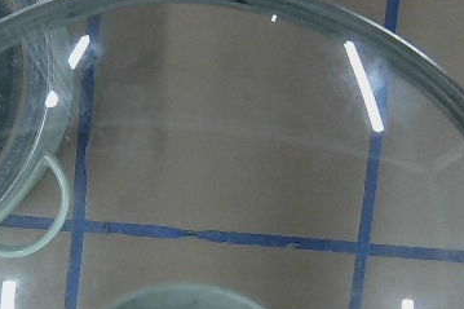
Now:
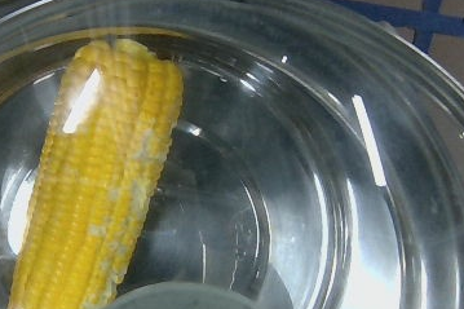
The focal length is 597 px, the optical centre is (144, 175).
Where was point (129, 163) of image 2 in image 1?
out of view
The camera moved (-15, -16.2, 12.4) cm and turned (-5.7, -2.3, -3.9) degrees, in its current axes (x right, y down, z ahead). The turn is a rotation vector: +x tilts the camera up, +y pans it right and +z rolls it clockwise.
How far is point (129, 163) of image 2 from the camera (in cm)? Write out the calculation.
Same point in image 1: out of view, so can't triangulate
Depth by eye ≈ 23.7 cm
